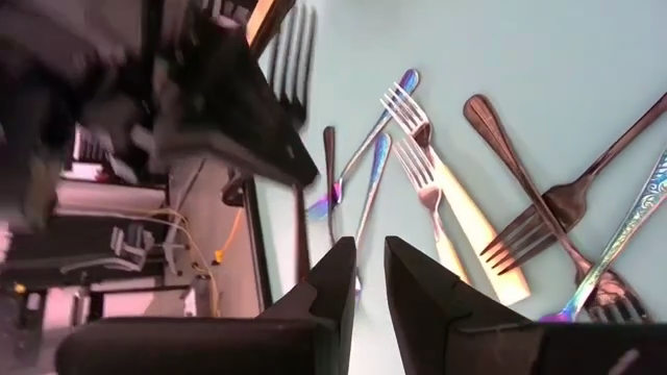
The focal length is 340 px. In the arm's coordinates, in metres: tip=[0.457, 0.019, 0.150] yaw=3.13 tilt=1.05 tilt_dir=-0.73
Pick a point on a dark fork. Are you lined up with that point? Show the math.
Dark fork: at (526, 238)
Where the gripper would land, going straight down: (559, 262)
Offset right in the image ≈ -0.015 m
Offset up in the image ≈ 0.016 m
Image right, in the arm's axes = (cos(yaw), sin(yaw)) = (cos(3.13), sin(3.13)) = (-1.000, 0.012)
Image up, in the arm's axes = (-sin(yaw), cos(yaw)) = (-0.012, -1.000)
Move = offset right × image right + offset up × image up = -0.015 × (-1.000, 0.012) + 0.016 × (-0.012, -1.000) = (0.015, -0.016) m
New position = tip + move = (0.457, 0.019) + (0.015, -0.016) = (0.472, 0.003) m
Length of the move = √(0.015² + (-0.016)²) = 0.022 m
Lined up (within 0.02 m)? 0.022 ≥ 0.02, so no
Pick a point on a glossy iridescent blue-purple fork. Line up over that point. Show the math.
Glossy iridescent blue-purple fork: at (318, 209)
Where the gripper would land, going straight down: (559, 262)
Offset right in the image ≈ -0.239 m
Offset up in the image ≈ 0.070 m
Image right, in the arm's axes = (cos(yaw), sin(yaw)) = (cos(3.13), sin(3.13)) = (-1.000, 0.012)
Image up, in the arm's axes = (-sin(yaw), cos(yaw)) = (-0.012, -1.000)
Move = offset right × image right + offset up × image up = -0.239 × (-1.000, 0.012) + 0.070 × (-0.012, -1.000) = (0.238, -0.073) m
New position = tip + move = (0.457, 0.019) + (0.238, -0.073) = (0.695, -0.054) m
Length of the move = √(0.238² + (-0.073)²) = 0.249 m
Lined up before the move (within 0.02 m)? 0.249 ≥ 0.02, so no
